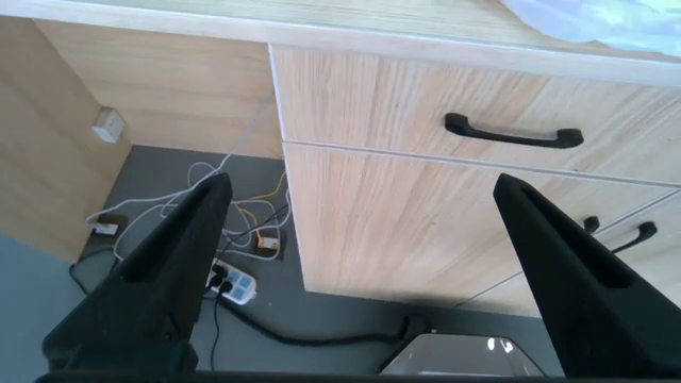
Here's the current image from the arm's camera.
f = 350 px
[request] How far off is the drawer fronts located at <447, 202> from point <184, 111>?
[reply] Roughly 77.9 cm.
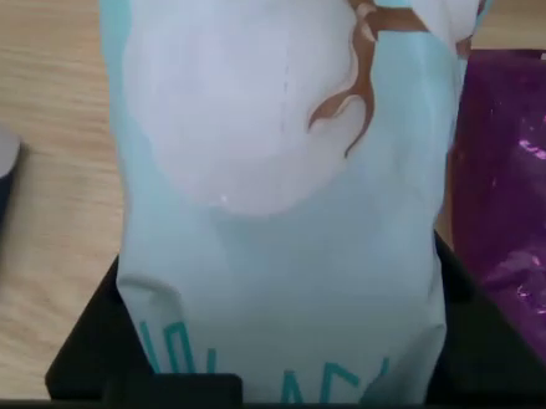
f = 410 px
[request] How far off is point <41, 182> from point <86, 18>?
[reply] Roughly 12.1 cm.
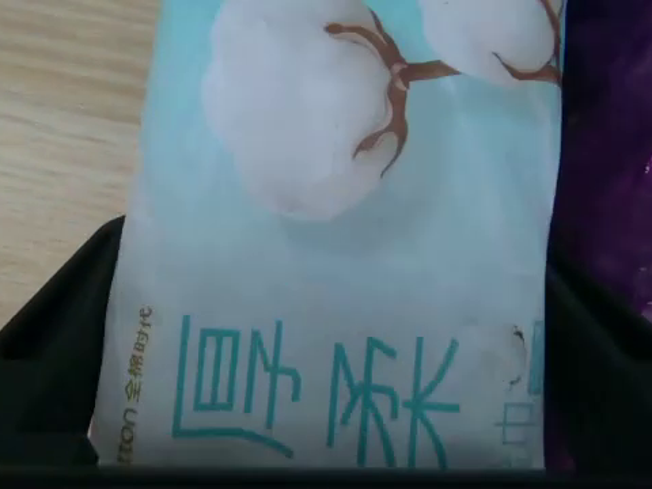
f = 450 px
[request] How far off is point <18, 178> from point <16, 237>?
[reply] Roughly 2.1 cm.
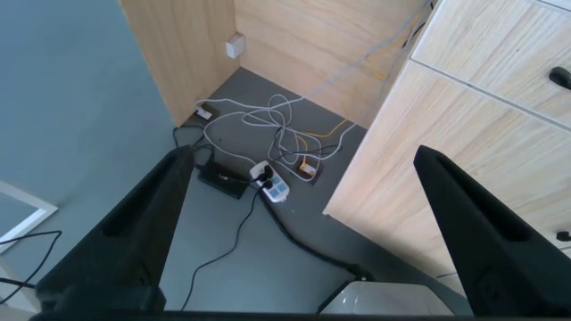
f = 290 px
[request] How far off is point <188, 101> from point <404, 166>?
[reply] Roughly 78.6 cm.
